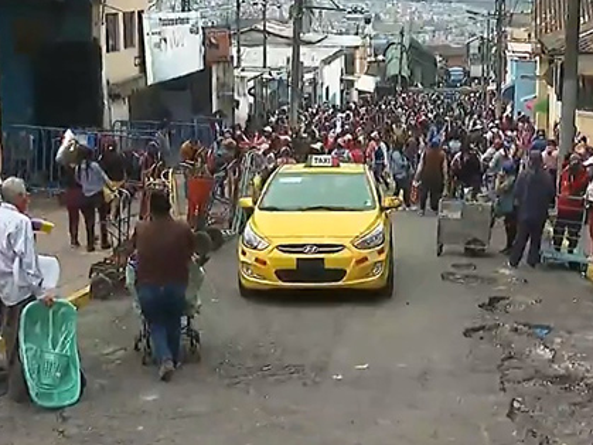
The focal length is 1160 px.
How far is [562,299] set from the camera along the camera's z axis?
528 inches

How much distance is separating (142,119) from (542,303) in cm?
2366

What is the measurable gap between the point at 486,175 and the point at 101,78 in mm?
10493

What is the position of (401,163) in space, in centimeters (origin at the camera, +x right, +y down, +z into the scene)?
(223, -125, 2457)

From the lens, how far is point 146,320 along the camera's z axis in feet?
32.0

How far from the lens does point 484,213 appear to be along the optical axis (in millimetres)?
16623

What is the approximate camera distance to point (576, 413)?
8440 mm

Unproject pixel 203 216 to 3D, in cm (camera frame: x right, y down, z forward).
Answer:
(-143, -10, 1796)

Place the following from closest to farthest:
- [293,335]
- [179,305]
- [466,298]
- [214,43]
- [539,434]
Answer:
1. [539,434]
2. [179,305]
3. [293,335]
4. [466,298]
5. [214,43]

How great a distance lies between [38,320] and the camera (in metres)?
8.86

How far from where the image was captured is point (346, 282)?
12783mm

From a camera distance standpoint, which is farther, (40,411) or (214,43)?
(214,43)

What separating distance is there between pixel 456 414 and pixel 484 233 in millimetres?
8600

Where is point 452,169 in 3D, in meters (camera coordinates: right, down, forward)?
(3.11, -1.06, 22.94)

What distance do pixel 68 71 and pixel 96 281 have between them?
645 inches

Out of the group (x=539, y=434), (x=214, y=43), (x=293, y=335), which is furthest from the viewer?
(x=214, y=43)

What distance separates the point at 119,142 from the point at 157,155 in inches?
99.0

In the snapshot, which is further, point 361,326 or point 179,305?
point 361,326

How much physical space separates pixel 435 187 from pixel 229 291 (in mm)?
9803

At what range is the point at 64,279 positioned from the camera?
13.9 meters

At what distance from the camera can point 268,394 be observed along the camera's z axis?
9.07 m

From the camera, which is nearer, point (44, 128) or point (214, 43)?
point (44, 128)

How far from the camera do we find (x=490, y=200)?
61.4ft
